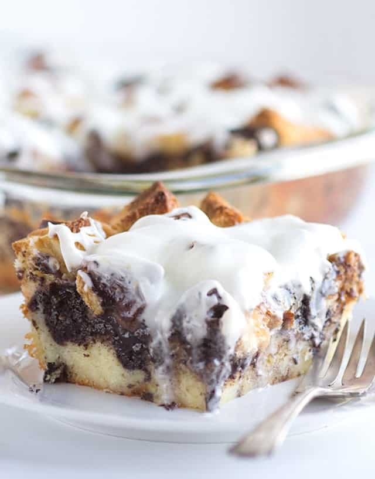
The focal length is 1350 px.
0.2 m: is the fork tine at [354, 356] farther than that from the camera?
Yes
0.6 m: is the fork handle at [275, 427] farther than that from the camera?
No
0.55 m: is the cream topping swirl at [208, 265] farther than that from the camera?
No
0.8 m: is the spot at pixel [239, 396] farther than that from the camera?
No
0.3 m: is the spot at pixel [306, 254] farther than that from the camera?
Yes
